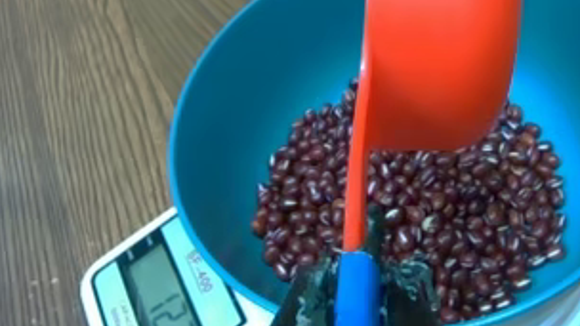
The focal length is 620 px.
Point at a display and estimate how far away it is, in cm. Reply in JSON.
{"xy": [165, 315], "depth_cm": 26.6}
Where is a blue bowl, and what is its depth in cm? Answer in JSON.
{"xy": [275, 67], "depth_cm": 27.2}
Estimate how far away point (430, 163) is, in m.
0.250
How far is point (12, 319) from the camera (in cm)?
29.5
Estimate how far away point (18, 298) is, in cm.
30.3
